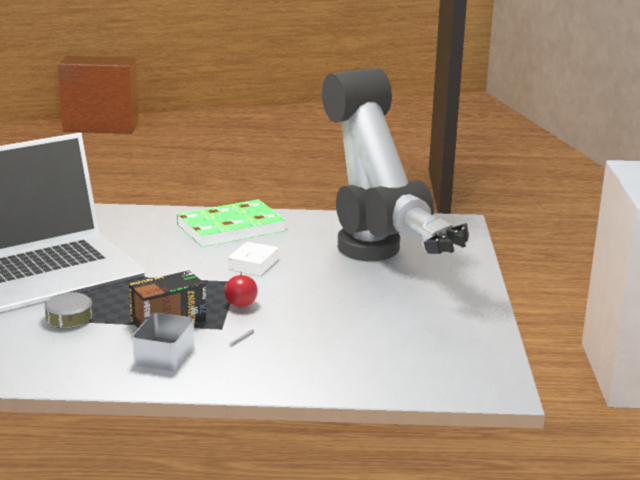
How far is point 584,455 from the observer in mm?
2832

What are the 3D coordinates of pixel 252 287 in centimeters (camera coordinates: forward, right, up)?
(205.5, -12.7, -8.9)

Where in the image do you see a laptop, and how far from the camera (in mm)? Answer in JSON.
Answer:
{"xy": [52, 225], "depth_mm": 2306}

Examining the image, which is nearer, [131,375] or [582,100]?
[131,375]

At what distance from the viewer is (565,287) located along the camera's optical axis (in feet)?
12.301

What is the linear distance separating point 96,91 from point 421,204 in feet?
10.622

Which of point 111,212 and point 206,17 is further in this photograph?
point 206,17

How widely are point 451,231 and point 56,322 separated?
0.746m

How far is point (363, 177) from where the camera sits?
2.260 meters

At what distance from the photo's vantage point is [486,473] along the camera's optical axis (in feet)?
9.021

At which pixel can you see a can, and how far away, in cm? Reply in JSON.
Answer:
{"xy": [68, 310], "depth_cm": 197.4}

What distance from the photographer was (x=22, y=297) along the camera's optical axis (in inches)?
81.44

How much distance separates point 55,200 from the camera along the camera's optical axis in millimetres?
2306

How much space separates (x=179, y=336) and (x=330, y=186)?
269.5 centimetres

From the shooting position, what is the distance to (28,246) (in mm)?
2280

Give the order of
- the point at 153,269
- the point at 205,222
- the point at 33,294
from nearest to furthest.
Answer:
the point at 33,294
the point at 153,269
the point at 205,222

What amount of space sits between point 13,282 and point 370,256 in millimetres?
719

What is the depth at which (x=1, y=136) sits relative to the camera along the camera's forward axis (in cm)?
509.9

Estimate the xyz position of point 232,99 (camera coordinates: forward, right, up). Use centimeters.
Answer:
(559.0, -44.7, 71.8)
